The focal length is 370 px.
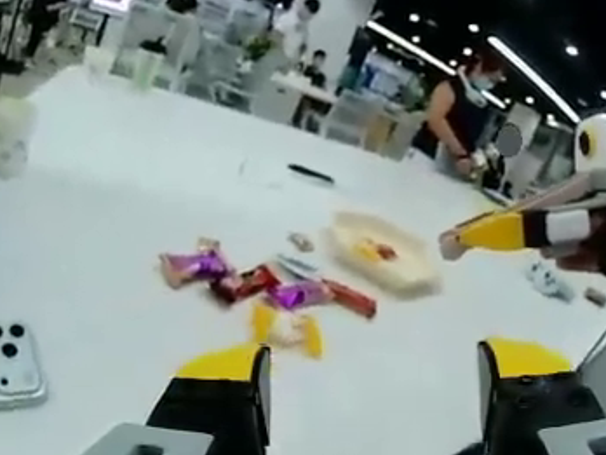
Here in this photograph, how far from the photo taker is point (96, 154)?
52.7cm

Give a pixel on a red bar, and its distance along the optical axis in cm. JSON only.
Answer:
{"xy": [350, 298], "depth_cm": 45.2}

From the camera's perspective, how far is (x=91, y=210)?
1.331 feet

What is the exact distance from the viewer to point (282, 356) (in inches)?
13.35

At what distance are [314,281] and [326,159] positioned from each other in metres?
0.692

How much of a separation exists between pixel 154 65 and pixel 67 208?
654 millimetres

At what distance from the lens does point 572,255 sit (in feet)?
0.825

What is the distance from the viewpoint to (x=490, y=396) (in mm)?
81

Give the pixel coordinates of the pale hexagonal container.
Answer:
(378, 246)

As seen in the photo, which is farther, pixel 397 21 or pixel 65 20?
pixel 397 21

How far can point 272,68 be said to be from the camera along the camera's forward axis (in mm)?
2683

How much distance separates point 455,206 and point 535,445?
1.253 metres

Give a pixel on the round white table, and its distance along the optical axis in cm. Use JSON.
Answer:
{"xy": [101, 206], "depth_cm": 42.2}

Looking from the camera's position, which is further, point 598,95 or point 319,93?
point 598,95

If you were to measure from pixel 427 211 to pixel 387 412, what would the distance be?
77.0 cm

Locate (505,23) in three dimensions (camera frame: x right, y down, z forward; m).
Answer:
(2.599, -2.631, 3.755)

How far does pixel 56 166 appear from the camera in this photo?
0.442 metres

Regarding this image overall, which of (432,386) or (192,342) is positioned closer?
(192,342)

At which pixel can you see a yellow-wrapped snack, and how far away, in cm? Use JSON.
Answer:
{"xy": [286, 326], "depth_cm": 35.1}

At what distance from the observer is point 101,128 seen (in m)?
0.622

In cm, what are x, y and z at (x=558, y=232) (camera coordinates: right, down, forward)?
(17.6, 1.0, 21.4)
